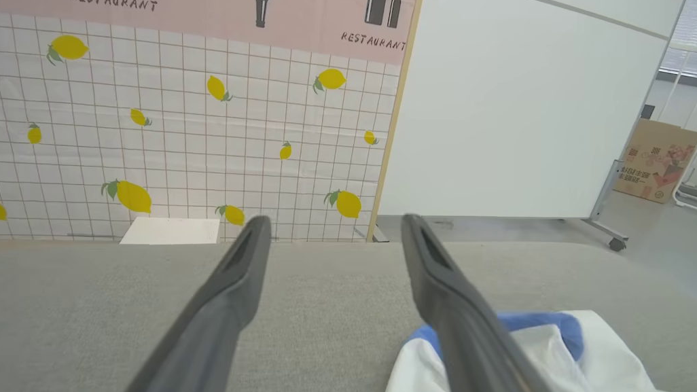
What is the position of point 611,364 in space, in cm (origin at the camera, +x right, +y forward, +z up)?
(19.4, 24.9, -12.5)

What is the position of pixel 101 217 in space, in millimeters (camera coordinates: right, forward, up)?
(-651, 817, -55)

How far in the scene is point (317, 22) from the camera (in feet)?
2.602

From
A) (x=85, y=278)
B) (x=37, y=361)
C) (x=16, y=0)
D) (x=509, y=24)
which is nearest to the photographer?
(x=37, y=361)

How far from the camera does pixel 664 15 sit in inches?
51.83

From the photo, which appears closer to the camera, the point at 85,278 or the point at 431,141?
the point at 85,278

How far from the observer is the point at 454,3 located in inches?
41.13

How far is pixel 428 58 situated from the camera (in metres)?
1.090

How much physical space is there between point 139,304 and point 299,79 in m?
0.668

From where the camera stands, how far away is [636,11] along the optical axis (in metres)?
1.268

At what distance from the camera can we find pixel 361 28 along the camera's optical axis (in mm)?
829

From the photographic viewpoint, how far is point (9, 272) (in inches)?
12.23

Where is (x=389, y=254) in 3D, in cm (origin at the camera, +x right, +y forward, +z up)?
(5.7, 47.0, -8.1)

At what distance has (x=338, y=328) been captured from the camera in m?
0.318

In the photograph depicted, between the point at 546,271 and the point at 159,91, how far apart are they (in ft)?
2.790

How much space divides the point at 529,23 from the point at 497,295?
1.092m

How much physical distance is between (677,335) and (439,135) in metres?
0.900

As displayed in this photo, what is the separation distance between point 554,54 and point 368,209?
0.882 meters

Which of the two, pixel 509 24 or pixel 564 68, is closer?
pixel 509 24

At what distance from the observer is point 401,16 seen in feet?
2.776

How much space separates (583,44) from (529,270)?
1.153 meters

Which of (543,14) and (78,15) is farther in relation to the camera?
(543,14)

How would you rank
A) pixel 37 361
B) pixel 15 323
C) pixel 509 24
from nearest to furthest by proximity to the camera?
pixel 37 361 → pixel 15 323 → pixel 509 24
